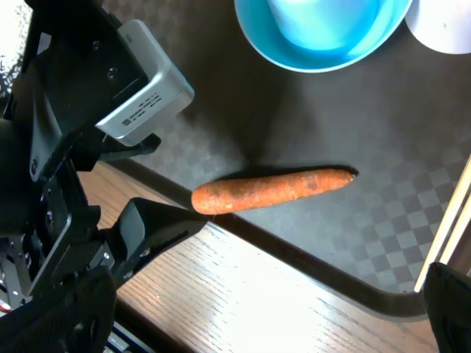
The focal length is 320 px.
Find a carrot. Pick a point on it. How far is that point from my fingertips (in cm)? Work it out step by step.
Where the fingertips would meet: at (261, 291), depth ≈ 9.5 cm
Carrot: at (224, 196), depth ≈ 25.9 cm
Ahead = object depth − fingertip depth = 25.9 − 9.5 = 16.4 cm
Right of the fingertips ≈ -3.0 cm
Down from the fingertips ≈ -1.7 cm
Distance = √(ahead² + right² + down²) = √(16.4² + (-3.0)² + (-1.7)²) = 16.8 cm
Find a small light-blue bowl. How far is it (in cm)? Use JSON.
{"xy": [268, 40], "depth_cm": 23.0}
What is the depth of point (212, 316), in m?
0.308
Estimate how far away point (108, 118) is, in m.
0.127
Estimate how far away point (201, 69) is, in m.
0.287
